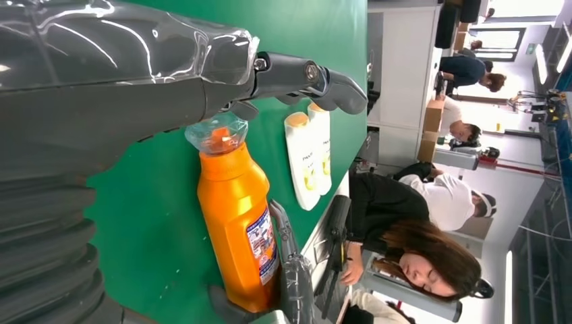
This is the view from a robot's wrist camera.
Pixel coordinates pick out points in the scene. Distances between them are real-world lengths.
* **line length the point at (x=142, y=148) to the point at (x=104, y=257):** 92 millimetres
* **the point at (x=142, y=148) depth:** 245 millimetres
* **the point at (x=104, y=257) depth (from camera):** 232 millimetres
